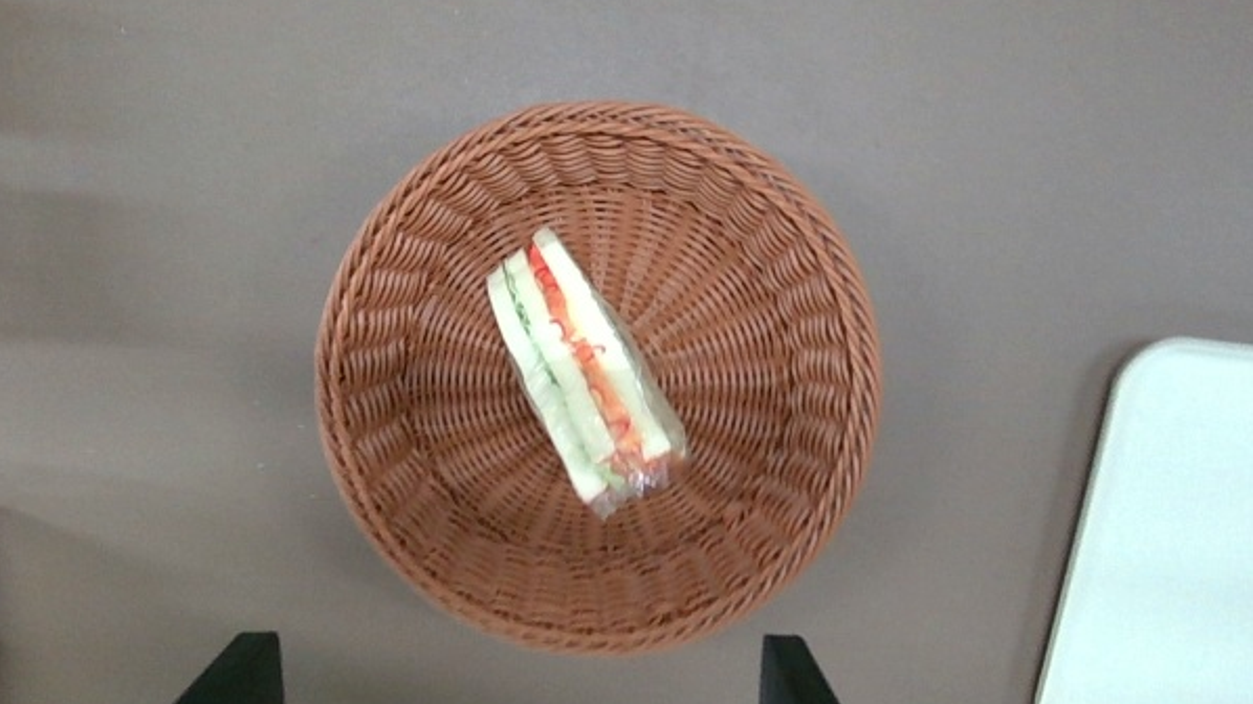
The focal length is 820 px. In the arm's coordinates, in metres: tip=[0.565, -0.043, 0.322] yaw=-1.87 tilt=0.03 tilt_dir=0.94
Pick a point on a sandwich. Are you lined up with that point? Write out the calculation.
Sandwich: pixel (617, 436)
Where the gripper would land: (569, 435)
Error right in the image ≈ 0.021 m
Error up in the image ≈ -0.001 m
Image right, in the arm's axes = (cos(yaw), sin(yaw)) = (cos(-1.87), sin(-1.87)) = (-0.295, -0.956)
Image up, in the arm's axes = (-sin(yaw), cos(yaw)) = (0.956, -0.295)
Move = error right × image right + error up × image up = 0.021 × (-0.295, -0.956) + (-0.001) × (0.956, -0.295) = (-0.007, -0.020) m
New position = tip + move = (0.565, -0.043) + (-0.007, -0.020) = (0.558, -0.063) m
Length of the move = √((-0.007)² + (-0.020)²) = 0.021 m
Lined up (within 0.02 m)? 0.021 ≥ 0.02, so no
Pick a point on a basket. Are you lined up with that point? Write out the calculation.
Basket: pixel (719, 260)
Where the gripper would land: (569, 435)
Error right in the image ≈ 0.079 m
Error up in the image ≈ 0.075 m
Image right, in the arm's axes = (cos(yaw), sin(yaw)) = (cos(-1.87), sin(-1.87)) = (-0.295, -0.956)
Image up, in the arm's axes = (-sin(yaw), cos(yaw)) = (0.956, -0.295)
Move = error right × image right + error up × image up = 0.079 × (-0.295, -0.956) + 0.075 × (0.956, -0.295) = (0.048, -0.098) m
New position = tip + move = (0.565, -0.043) + (0.048, -0.098) = (0.613, -0.141) m
Length of the move = √(0.048² + (-0.098)²) = 0.109 m
Lined up (within 0.02 m)? 0.109 ≥ 0.02, so no
